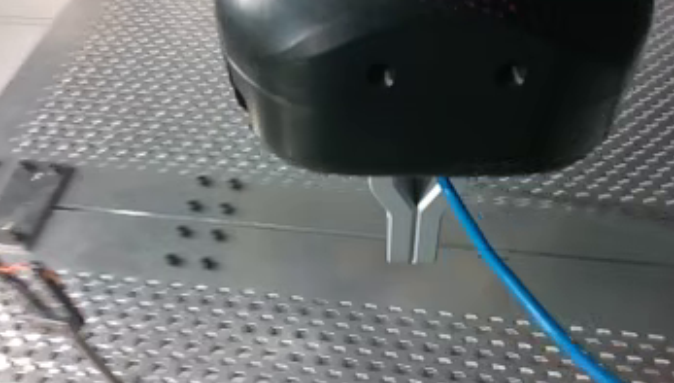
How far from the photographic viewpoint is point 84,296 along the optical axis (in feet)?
1.602

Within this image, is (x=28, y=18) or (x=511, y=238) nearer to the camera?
(x=511, y=238)

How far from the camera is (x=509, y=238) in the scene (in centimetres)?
50.3

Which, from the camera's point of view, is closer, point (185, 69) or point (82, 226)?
point (82, 226)

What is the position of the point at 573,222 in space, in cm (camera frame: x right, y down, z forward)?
(20.9, 2.7, 51.1)

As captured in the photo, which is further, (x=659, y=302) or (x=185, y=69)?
(x=185, y=69)

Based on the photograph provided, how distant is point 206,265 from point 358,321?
0.453 feet

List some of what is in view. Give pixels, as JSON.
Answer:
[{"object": "blue cable", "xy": [533, 312]}]

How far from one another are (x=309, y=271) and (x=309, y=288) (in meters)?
0.017

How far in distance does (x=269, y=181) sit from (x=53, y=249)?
19.3 centimetres

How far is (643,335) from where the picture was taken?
435 mm

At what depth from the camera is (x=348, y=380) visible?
0.427 metres

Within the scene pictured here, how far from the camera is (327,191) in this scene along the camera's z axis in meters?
0.549

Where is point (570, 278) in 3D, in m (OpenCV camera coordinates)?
(0.191, 0.072, 0.473)

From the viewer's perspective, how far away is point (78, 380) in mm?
441

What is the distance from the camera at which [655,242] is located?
1.616 ft

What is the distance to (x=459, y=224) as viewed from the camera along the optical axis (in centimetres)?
51.6

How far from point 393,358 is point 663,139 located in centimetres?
35.8
